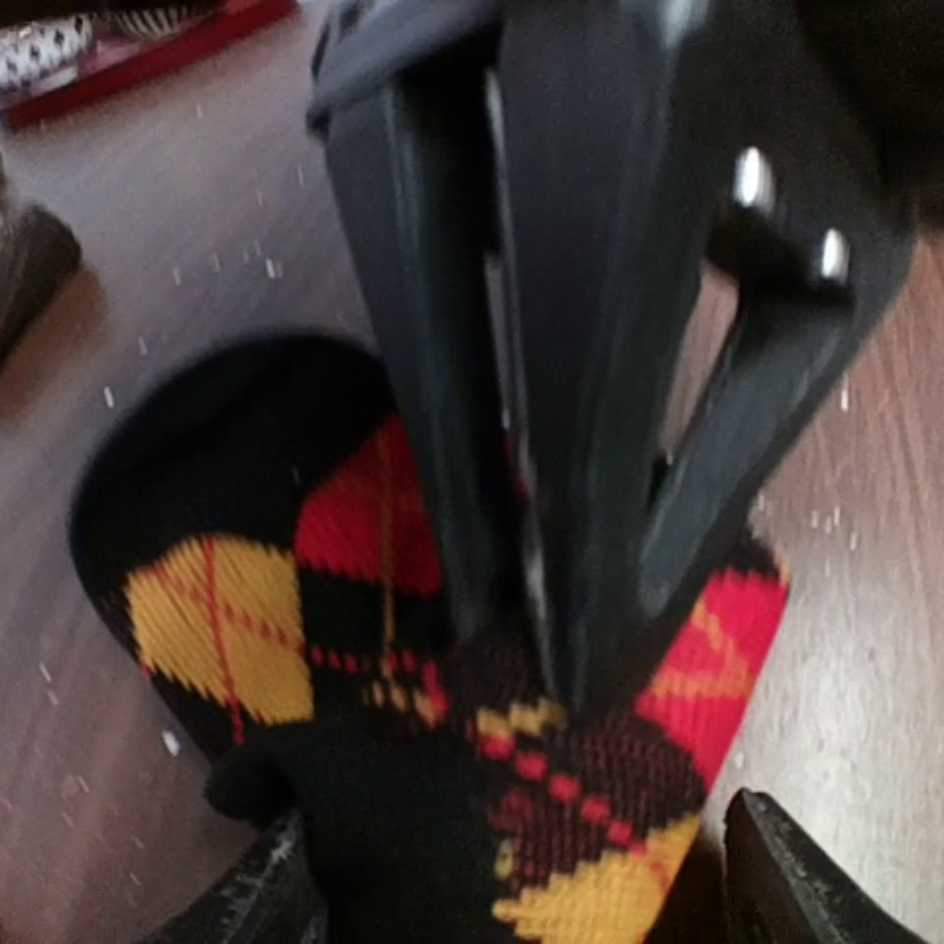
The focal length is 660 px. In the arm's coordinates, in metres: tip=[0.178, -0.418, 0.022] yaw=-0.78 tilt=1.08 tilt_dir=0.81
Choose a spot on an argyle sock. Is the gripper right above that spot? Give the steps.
Argyle sock: pixel (250, 539)
Spot straight below the gripper: (535, 829)
Error right in the picture: about -0.055 m
Error up in the picture: about 0.050 m
Picture right, in the arm's axes = (cos(yaw), sin(yaw)) = (cos(-0.78), sin(-0.78)) = (0.711, -0.703)
Picture up, in the arm's axes = (-sin(yaw), cos(yaw)) = (0.703, 0.711)
Move = error right * picture right + error up * picture up = -0.055 * (0.711, -0.703) + 0.050 * (0.703, 0.711) = (-0.004, 0.074) m
New position = tip + move = (0.178, -0.418) + (-0.004, 0.074) = (0.174, -0.344) m
Distance to move = sqrt((-0.004)^2 + 0.074^2) = 0.074 m
Lined up (within 0.02 m)? 0.074 >= 0.02, so no
